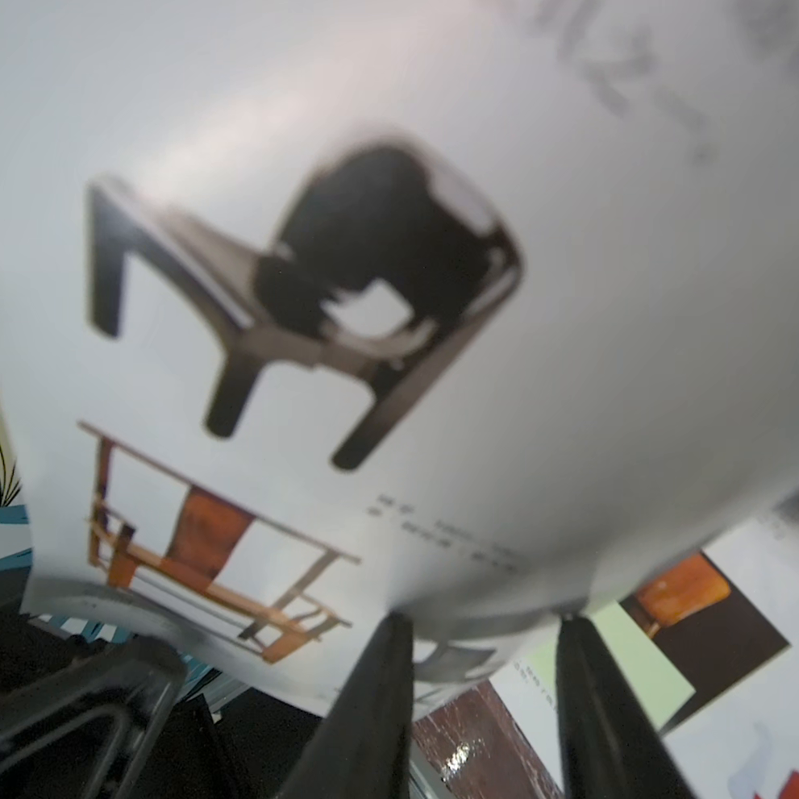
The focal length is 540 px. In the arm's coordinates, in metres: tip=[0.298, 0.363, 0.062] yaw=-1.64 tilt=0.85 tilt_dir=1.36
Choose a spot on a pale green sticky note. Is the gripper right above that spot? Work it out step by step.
Pale green sticky note: pixel (658, 682)
Going straight down, the gripper lands at: (531, 607)
Offset right in the image ≈ 0.007 m
Offset up in the image ≈ -0.045 m
Image right, in the arm's axes = (cos(yaw), sin(yaw)) = (cos(-1.64), sin(-1.64)) = (-0.069, -0.998)
Image up, in the arm's axes = (-sin(yaw), cos(yaw)) = (0.998, -0.069)
Move = offset right * image right + offset up * image up = 0.007 * (-0.069, -0.998) + (-0.045) * (0.998, -0.069) = (-0.045, -0.004) m
New position = tip + move = (0.298, 0.363) + (-0.045, -0.004) = (0.253, 0.359) m
Distance to move = sqrt((-0.045)^2 + (-0.004)^2) = 0.045 m
Lined up (within 0.02 m)? 0.045 >= 0.02, so no
